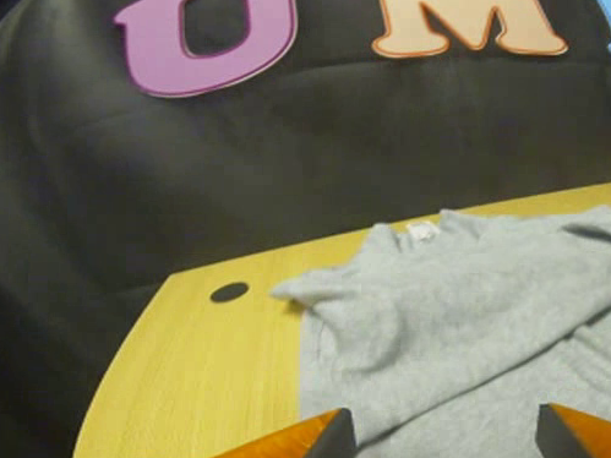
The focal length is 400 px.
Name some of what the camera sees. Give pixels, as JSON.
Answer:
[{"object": "yellow table", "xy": [195, 386]}, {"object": "grey sweatshirt", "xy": [512, 350]}]

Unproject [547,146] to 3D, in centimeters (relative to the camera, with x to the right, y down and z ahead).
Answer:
(42.8, -18.8, 60.5)

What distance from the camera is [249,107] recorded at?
2.063 feet

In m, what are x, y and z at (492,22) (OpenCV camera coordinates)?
(0.286, -0.432, 0.551)

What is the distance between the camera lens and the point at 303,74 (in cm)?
60.6

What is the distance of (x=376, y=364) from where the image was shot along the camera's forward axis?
27.7cm

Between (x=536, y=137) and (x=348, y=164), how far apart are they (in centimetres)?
34.7

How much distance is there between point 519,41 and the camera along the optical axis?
21.88 inches

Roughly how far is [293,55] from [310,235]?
35.1 cm

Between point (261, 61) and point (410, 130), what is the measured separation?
28.7cm

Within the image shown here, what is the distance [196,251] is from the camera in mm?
680

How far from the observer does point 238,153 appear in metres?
0.650

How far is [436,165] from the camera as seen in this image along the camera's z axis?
636mm

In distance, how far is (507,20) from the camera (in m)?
0.546

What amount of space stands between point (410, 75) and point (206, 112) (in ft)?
1.127
